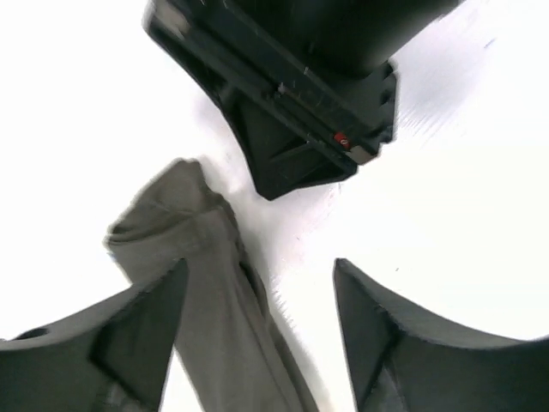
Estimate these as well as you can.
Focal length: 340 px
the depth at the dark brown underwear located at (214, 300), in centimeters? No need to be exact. Estimated at 22 centimeters.
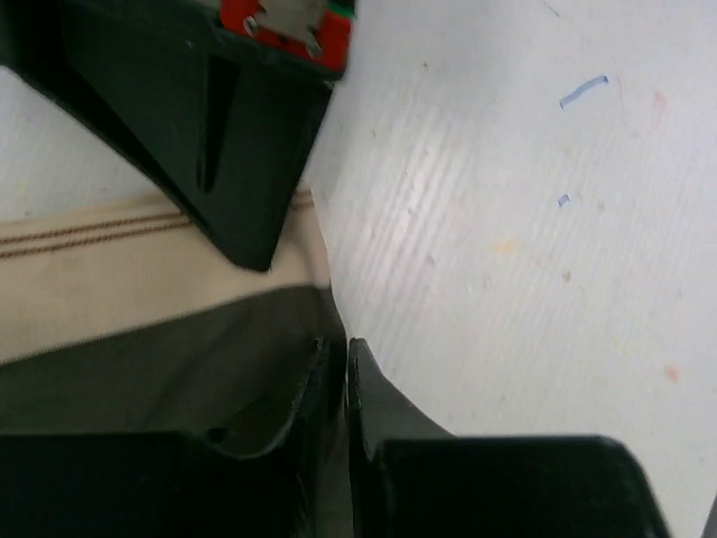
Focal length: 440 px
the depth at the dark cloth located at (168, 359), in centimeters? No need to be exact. Estimated at 15 centimeters.
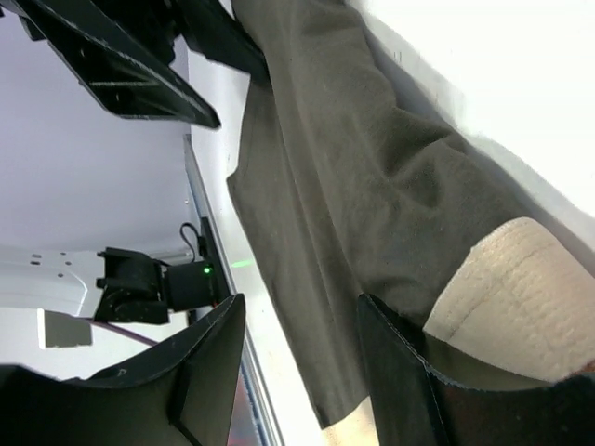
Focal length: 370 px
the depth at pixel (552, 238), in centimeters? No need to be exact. Estimated at 7 centimeters.
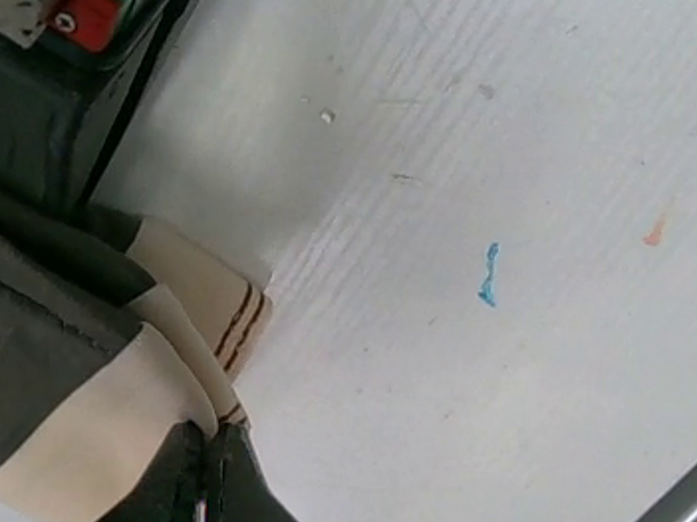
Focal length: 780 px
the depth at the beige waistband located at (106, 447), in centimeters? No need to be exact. Estimated at 15 centimeters.
